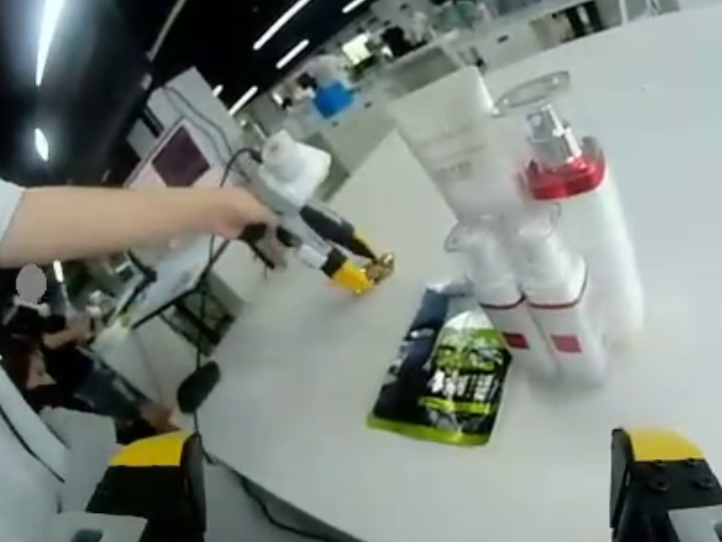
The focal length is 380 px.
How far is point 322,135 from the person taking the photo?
309.8cm

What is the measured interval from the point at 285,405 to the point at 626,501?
37.4 centimetres

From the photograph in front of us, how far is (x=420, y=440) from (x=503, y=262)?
0.152 metres

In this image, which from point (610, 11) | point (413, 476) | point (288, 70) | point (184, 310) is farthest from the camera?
point (288, 70)

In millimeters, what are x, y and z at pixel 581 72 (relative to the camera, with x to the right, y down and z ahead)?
(429, -403, 588)

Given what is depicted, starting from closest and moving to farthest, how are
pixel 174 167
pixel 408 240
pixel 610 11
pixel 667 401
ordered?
pixel 667 401 < pixel 408 240 < pixel 174 167 < pixel 610 11

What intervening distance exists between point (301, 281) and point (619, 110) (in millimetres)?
564

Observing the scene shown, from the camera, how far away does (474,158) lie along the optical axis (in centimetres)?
17.6

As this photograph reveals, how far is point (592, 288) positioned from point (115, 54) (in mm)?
761

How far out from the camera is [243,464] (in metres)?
0.356

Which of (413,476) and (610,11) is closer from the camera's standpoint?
(413,476)

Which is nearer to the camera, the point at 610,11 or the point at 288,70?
the point at 610,11

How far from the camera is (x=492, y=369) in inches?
10.01

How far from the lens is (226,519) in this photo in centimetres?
30.5

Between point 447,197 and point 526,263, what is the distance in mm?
63

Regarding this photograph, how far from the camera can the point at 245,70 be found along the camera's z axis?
172.90 inches

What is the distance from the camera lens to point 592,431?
0.172 metres

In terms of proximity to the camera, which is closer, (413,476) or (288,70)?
(413,476)

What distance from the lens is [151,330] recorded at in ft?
5.667

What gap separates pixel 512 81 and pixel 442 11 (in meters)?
3.779

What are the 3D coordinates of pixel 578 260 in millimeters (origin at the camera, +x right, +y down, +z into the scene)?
(101, -5, 156)

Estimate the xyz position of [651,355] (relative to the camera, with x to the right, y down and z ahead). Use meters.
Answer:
(0.174, 0.052, 0.176)

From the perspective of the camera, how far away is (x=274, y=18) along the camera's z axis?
3.904 meters
